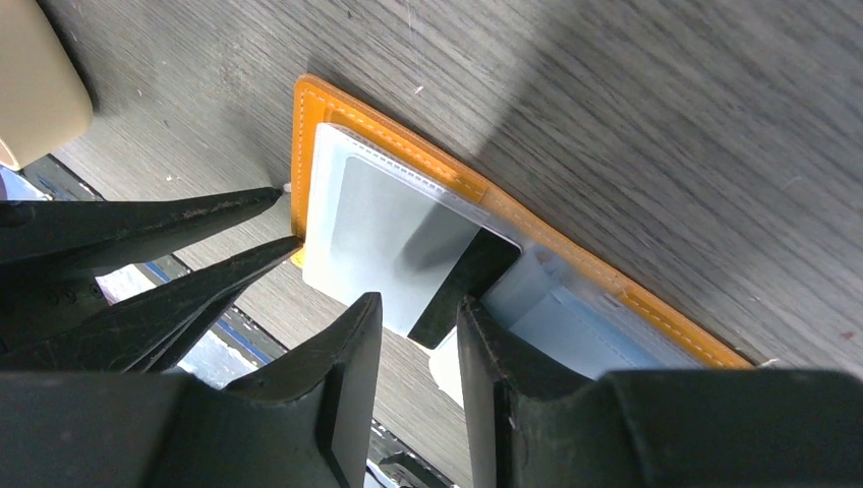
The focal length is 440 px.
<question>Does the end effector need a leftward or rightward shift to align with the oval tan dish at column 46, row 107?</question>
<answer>left</answer>
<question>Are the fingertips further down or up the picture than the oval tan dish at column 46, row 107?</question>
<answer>down</answer>
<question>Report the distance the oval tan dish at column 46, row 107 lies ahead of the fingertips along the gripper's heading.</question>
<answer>87 millimeters</answer>
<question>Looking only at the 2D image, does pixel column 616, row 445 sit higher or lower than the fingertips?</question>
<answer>lower</answer>
